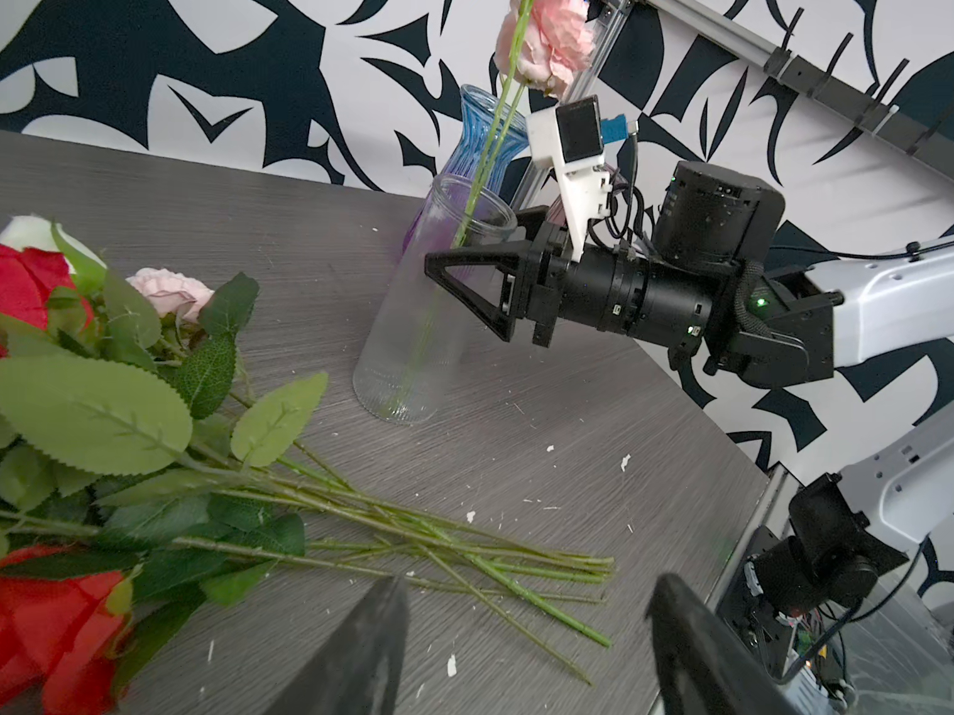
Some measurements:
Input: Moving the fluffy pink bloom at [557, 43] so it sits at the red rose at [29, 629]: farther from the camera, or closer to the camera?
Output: closer
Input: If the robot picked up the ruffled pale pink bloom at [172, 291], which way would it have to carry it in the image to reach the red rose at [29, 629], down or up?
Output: down
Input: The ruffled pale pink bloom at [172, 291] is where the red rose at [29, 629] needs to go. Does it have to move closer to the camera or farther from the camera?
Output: farther
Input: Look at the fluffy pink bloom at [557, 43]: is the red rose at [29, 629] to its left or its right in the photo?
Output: left
